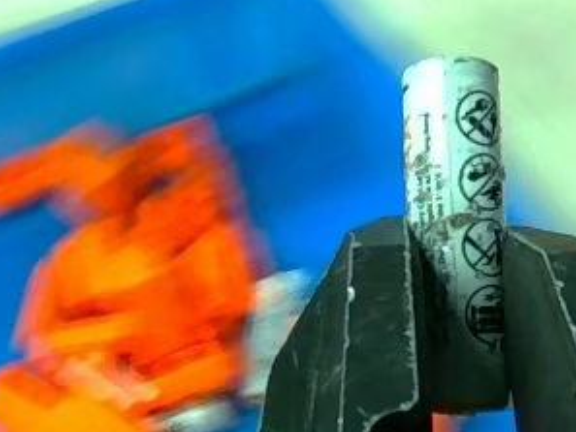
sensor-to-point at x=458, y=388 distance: 9.8 centimeters
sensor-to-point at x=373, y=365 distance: 6.7 centimeters
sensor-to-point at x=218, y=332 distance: 26.3 centimeters
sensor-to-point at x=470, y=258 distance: 10.2 centimeters
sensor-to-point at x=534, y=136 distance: 30.9 centimeters
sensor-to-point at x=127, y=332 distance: 25.8 centimeters
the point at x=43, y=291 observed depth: 28.1 centimeters
